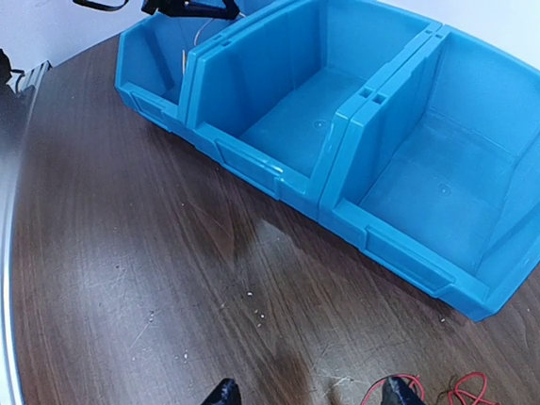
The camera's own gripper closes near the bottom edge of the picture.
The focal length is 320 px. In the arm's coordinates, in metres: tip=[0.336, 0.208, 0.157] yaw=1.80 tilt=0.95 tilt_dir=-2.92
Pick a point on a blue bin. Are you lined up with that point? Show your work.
Blue bin: at (445, 187)
Going straight down, the gripper lands at: (311, 396)
Gap right in the picture ≈ 0.138 m
Gap up in the picture ≈ 0.183 m
Picture right, in the arm's axes = (cos(yaw), sin(yaw)) = (cos(1.80), sin(1.80)) = (-0.227, 0.974)
Picture up, in the arm's axes = (-sin(yaw), cos(yaw)) = (-0.974, -0.227)
Move = gap right × picture right + gap up × picture up = 0.138 × (-0.227, 0.974) + 0.183 × (-0.974, -0.227) = (-0.210, 0.093) m
New position = tip + move = (0.336, 0.208) + (-0.210, 0.093) = (0.126, 0.301) m
Distance to move = √((-0.210)² + 0.093²) = 0.230 m
Lined up (within 0.02 m)? 0.230 ≥ 0.02, so no
